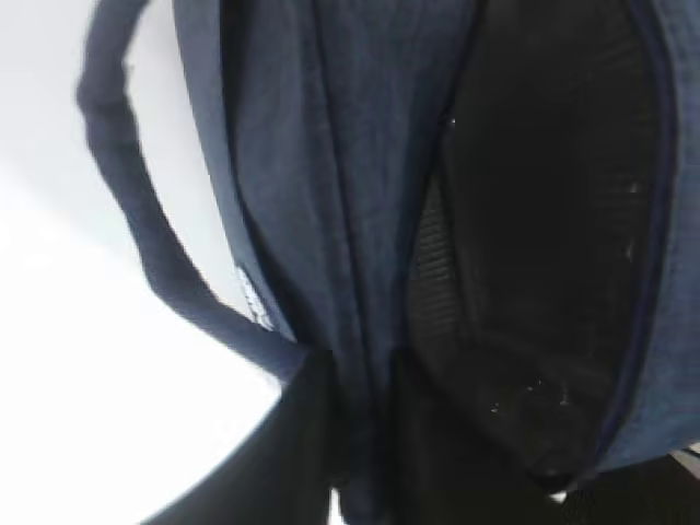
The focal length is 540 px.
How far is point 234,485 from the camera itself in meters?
0.07

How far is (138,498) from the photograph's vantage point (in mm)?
293

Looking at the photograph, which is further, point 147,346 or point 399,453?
point 147,346

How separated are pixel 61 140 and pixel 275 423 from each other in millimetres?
233

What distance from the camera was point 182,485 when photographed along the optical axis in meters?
0.30

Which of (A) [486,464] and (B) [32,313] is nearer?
(A) [486,464]

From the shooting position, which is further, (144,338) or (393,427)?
(144,338)

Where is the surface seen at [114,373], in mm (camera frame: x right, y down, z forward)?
(-124, 68, 285)

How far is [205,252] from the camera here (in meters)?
0.28

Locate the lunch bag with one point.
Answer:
[329, 163]

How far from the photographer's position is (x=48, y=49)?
254mm

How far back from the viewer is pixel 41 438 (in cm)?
27.9

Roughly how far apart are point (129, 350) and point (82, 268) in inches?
1.93

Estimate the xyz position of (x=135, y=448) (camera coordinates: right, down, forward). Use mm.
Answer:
(-115, 110, 291)

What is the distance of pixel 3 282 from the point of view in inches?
10.64

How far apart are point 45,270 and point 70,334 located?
0.04 m

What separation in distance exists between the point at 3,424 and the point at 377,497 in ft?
0.83

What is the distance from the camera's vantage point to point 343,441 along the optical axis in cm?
10.7
